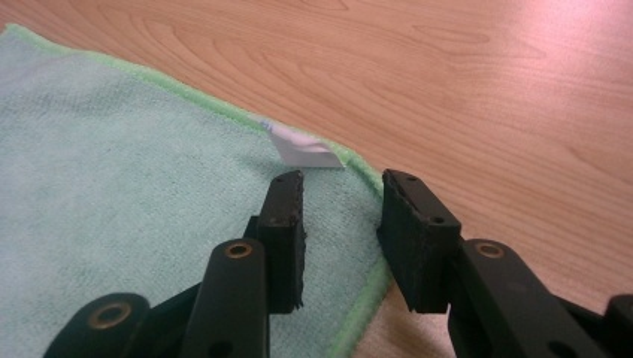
[request] Is the small white label more than 2.7 centimeters wide, edge to edge? True or false?
[reply] false
[request] Give the true size of the small white label along its longest axis.
[reply] about 2.8 centimeters
[request] quick check: the cloth or the small white label closer to cam?
[reply] the small white label
